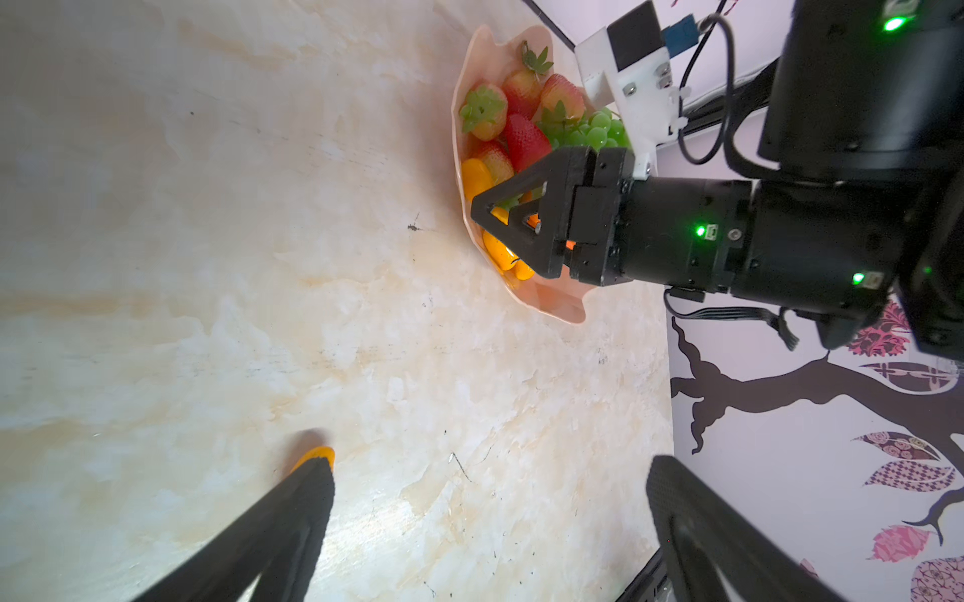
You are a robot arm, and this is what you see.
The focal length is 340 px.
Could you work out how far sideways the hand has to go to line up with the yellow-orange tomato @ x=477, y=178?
0.6 cm to the left

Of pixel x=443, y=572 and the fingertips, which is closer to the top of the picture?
The fingertips

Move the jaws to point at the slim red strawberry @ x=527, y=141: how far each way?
3.6 cm to the right and 6.4 cm up

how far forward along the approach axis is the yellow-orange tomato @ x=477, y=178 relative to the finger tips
21.0 cm

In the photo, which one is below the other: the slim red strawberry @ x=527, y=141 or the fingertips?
The fingertips

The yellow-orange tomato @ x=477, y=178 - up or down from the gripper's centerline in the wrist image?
Up

